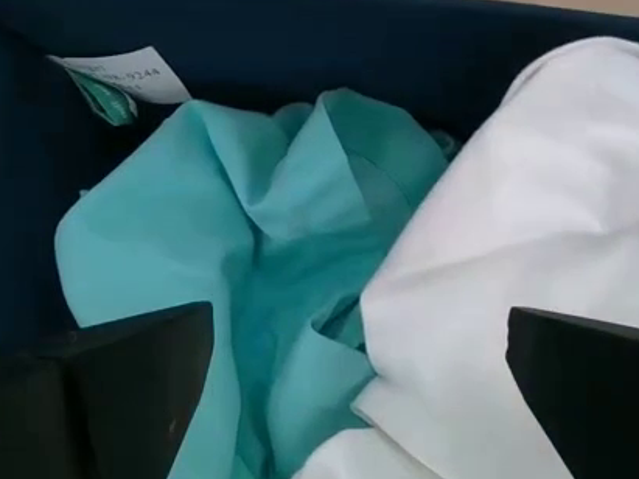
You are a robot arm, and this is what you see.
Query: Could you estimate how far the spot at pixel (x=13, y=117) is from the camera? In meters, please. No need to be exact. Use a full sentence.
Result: The spot at pixel (x=13, y=117) has a depth from the camera of 0.17 meters.
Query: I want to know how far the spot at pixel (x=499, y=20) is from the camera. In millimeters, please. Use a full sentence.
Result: The spot at pixel (x=499, y=20) appears at a camera distance of 147 millimeters.
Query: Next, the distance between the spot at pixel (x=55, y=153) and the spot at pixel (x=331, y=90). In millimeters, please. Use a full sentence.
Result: A straight line from the spot at pixel (x=55, y=153) to the spot at pixel (x=331, y=90) would be 109 millimeters long.
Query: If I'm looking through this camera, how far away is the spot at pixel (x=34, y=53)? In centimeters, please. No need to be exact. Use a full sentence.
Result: From the lens, the spot at pixel (x=34, y=53) is about 18 centimeters away.
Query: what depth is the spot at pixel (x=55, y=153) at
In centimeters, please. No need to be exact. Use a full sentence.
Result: In this image, the depth of the spot at pixel (x=55, y=153) is roughly 19 centimeters.
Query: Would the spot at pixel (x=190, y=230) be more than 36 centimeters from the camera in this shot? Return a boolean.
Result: false
